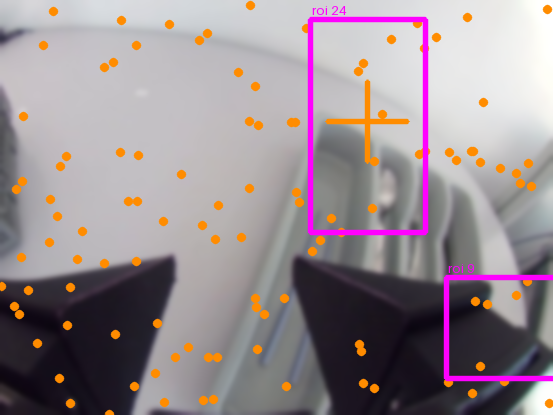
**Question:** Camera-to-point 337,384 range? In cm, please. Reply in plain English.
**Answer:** It's roughly 7.4cm from the lens.

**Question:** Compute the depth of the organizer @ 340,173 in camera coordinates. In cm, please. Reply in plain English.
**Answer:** 34.6cm, roughly.

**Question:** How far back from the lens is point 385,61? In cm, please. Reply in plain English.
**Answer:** 48.8cm or so.

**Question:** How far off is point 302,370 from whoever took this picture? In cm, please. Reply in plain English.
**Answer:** I'd estimate 20.1cm.

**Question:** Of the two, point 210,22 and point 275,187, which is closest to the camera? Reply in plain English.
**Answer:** Closer: point 275,187

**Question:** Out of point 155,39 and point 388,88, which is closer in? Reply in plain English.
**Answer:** Point 155,39, I think.

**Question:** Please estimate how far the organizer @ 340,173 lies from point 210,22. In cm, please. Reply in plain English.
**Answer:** About 46.4cm.

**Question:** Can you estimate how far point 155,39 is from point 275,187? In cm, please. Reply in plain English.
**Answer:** That's roughly 48.0cm.

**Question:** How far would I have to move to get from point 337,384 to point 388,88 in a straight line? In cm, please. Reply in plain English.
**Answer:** Approximately 62.8cm.

